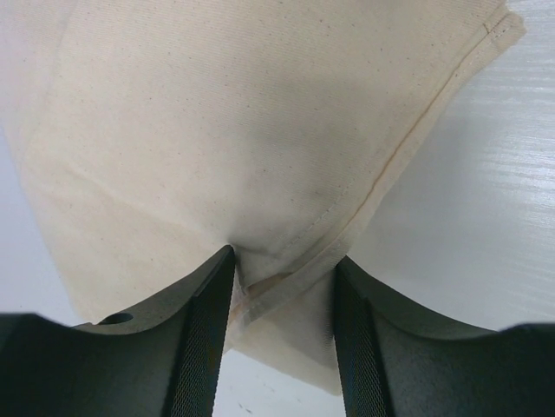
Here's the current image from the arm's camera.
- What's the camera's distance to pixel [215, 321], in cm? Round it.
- 11 cm
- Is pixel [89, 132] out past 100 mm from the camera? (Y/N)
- Y
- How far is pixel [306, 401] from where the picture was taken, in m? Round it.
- 0.24 m
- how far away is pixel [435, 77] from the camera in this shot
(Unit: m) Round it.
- 0.12 m
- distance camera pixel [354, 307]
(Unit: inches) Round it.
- 4 in
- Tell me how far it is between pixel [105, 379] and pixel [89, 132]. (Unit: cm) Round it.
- 18 cm
